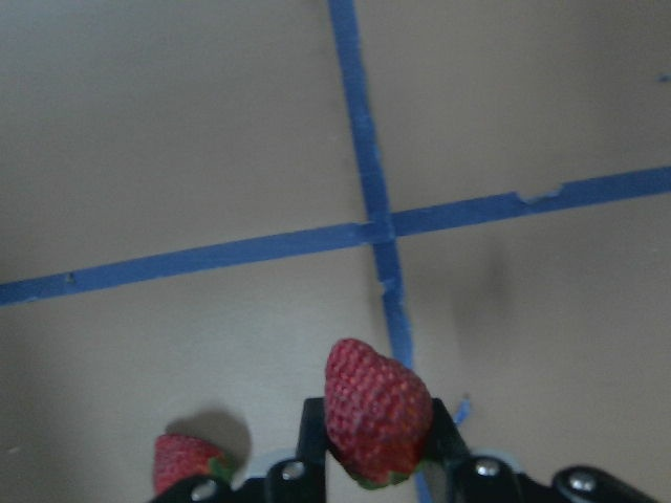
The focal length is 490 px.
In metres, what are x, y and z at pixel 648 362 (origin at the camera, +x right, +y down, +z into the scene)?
(0.122, 0.043, 0.190)

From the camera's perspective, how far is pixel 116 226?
0.209 m

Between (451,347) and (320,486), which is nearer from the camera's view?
(320,486)

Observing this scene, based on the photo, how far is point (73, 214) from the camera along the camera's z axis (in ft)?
0.692

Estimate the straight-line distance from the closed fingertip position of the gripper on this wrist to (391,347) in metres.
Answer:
0.046

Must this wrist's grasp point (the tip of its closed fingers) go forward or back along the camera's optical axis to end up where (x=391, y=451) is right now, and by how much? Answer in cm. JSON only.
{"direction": "back", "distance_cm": 3.6}

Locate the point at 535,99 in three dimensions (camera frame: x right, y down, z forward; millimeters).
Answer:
(75, -58, 184)

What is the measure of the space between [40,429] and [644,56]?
29.9 centimetres

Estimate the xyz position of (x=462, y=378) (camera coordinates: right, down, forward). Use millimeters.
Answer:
(52, 52, 200)

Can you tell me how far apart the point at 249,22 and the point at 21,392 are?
19.5cm

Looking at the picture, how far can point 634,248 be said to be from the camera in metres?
0.186

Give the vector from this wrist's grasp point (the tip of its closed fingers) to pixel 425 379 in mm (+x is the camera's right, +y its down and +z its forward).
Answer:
(24, -5, 41)

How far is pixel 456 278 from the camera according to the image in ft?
0.640

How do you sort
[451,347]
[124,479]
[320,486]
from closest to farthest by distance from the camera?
[320,486], [451,347], [124,479]

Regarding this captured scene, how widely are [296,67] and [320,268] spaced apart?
81 millimetres

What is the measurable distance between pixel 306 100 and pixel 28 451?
207mm

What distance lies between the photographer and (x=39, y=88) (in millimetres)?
206

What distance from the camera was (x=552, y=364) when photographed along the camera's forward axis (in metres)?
0.195

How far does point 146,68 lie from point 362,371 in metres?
0.152

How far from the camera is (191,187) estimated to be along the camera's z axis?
0.203 metres

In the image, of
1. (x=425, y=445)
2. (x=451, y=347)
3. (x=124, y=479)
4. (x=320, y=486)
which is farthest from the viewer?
(x=124, y=479)

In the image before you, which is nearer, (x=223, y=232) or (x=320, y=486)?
(x=320, y=486)

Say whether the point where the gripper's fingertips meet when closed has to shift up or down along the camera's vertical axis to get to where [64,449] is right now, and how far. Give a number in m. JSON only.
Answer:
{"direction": "down", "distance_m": 0.034}

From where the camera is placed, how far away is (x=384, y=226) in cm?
19.6

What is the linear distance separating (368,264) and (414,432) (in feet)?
0.272

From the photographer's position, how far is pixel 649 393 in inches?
7.55

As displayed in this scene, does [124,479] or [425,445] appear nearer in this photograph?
[425,445]
